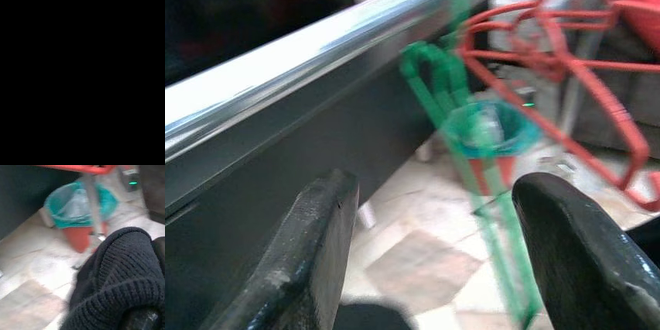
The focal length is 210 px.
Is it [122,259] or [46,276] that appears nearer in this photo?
[122,259]

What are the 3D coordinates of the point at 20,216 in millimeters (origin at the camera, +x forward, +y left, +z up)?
(925, 251, 127)

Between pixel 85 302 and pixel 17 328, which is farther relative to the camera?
pixel 17 328

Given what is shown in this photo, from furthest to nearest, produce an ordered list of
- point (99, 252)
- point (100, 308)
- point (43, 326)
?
point (43, 326), point (99, 252), point (100, 308)

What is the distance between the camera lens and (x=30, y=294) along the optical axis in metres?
0.97

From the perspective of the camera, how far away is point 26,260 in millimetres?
1102

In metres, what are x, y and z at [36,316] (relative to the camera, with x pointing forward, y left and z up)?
(0.891, 0.183, -0.281)

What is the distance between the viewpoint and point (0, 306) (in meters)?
0.96

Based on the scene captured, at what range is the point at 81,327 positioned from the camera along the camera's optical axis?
0.198ft

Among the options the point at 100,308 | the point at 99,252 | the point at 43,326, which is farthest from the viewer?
the point at 43,326

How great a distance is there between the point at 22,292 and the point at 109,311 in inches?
38.50

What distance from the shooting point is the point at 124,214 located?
1173mm

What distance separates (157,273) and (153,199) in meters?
0.99

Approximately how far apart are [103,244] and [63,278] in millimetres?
912

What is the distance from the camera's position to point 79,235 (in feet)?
3.06

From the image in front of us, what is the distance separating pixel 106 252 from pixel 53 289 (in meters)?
0.90

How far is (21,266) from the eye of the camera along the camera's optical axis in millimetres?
1083

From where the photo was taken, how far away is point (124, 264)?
66 mm

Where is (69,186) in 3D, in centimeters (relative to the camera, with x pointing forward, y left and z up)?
(99.0, 5.4, 27.6)

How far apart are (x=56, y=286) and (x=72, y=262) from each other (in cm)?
13.6

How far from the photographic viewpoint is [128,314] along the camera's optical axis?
5.7 centimetres

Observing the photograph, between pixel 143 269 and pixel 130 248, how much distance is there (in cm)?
1.3

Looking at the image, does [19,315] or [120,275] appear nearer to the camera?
[120,275]
